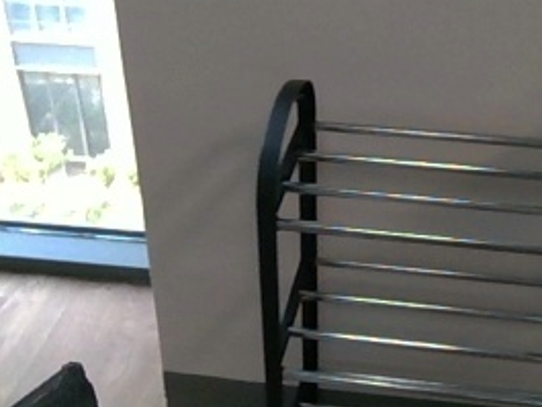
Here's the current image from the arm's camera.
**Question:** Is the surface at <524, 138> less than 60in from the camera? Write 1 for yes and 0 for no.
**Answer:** 1

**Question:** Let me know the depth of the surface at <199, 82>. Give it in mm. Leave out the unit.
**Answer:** 768

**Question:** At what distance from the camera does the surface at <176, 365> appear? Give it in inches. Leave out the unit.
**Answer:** 39.5

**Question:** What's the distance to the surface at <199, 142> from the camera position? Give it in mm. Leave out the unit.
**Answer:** 805

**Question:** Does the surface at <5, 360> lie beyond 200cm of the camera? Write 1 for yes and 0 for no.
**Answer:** 0

